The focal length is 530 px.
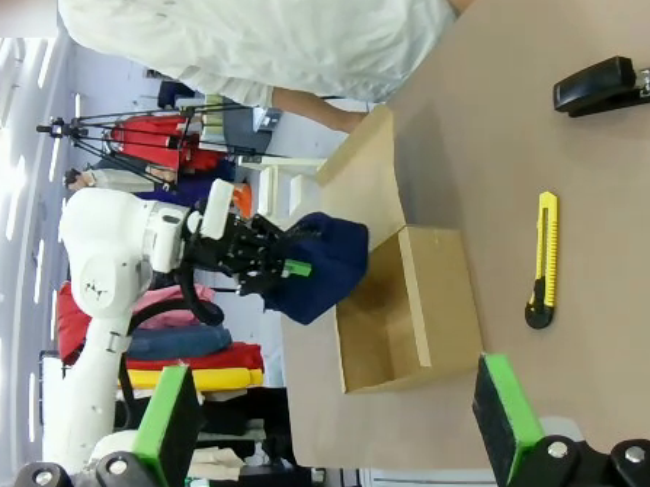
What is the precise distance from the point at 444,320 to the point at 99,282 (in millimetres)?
451

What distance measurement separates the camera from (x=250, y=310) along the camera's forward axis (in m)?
4.125

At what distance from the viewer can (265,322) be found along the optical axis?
3.820m

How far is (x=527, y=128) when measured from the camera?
1.878 ft

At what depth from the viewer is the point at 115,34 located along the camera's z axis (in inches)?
29.38

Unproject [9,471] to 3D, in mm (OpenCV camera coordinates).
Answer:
(-3508, 2587, 4770)

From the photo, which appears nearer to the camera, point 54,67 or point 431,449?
point 431,449

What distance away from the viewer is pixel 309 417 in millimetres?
1122

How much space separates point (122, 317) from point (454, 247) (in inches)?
18.37

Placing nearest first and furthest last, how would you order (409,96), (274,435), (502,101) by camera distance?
(502,101), (409,96), (274,435)

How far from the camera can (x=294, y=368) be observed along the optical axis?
1.209 m

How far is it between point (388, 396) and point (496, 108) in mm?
481

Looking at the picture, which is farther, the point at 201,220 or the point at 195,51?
the point at 195,51

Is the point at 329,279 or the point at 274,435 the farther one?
the point at 274,435

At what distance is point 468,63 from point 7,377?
20.040 feet

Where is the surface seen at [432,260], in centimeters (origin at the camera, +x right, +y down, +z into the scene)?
(13.4, 2.2, 64.7)

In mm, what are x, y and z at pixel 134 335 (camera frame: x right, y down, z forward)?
(-798, 389, 2100)

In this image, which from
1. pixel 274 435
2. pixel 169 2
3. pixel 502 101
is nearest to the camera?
pixel 502 101

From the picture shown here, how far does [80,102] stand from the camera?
5.561m

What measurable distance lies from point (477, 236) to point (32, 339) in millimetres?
6906

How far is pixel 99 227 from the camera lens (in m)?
0.666

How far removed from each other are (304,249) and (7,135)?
17.520ft

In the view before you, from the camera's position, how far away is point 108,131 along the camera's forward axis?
3.771m
